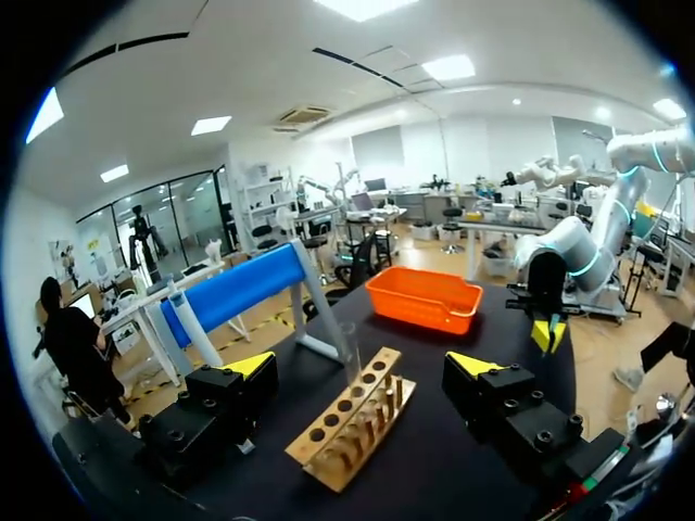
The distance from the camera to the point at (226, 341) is 186.2 cm.
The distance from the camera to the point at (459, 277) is 58.3 cm.
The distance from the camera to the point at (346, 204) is 305.2 cm.
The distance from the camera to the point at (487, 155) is 391.6 cm.
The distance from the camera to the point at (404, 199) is 541.5 cm.
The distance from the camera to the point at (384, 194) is 552.7 cm.
